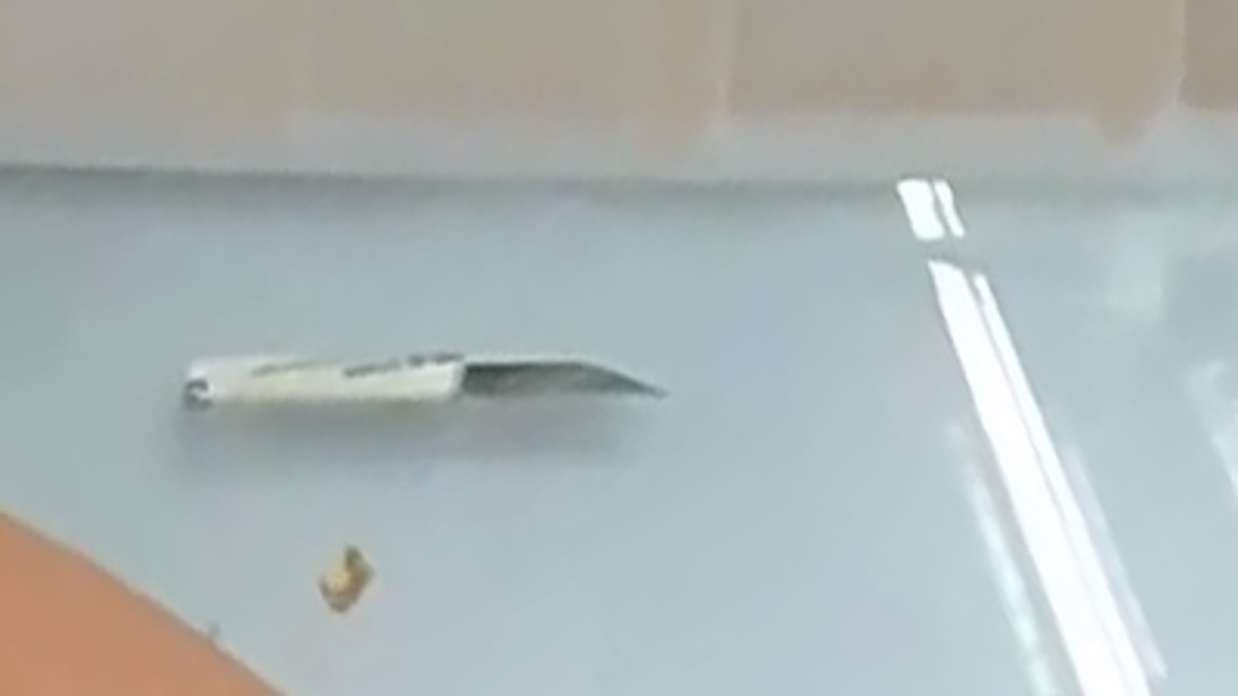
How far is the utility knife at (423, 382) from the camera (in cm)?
37.3
